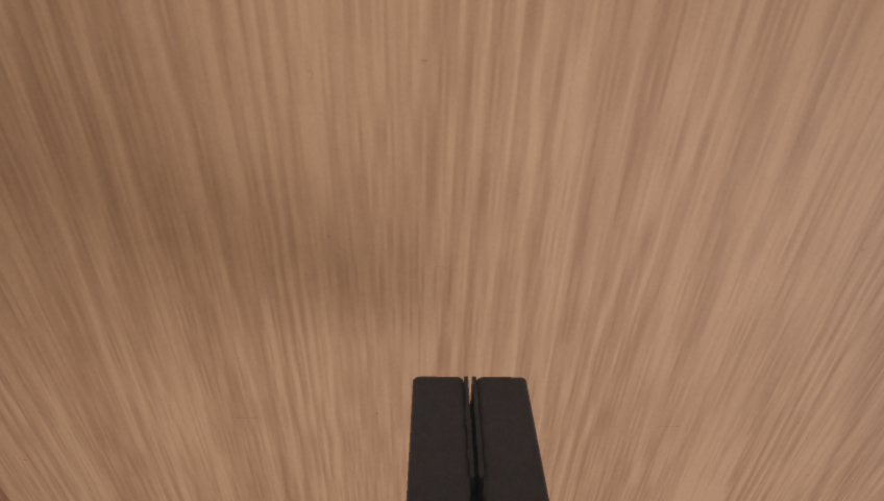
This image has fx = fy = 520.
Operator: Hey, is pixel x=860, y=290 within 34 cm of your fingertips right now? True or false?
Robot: true
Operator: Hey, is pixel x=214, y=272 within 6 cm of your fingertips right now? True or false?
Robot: false
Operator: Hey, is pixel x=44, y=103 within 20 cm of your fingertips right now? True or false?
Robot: true
